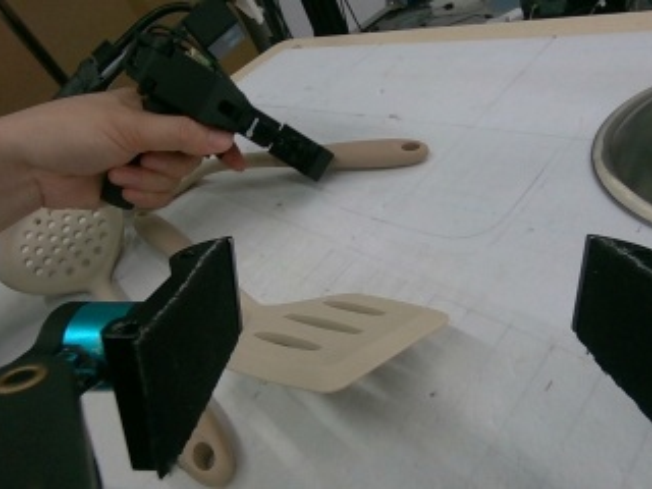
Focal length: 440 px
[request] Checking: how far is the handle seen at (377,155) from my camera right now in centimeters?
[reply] 30.3
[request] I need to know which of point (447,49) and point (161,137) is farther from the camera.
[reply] point (447,49)
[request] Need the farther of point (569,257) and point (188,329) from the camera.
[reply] point (569,257)
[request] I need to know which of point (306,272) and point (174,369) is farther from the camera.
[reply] point (306,272)
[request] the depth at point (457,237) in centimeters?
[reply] 23.2
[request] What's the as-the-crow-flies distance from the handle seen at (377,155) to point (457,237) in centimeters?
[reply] 9.7
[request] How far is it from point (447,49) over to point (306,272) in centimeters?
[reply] 27.7
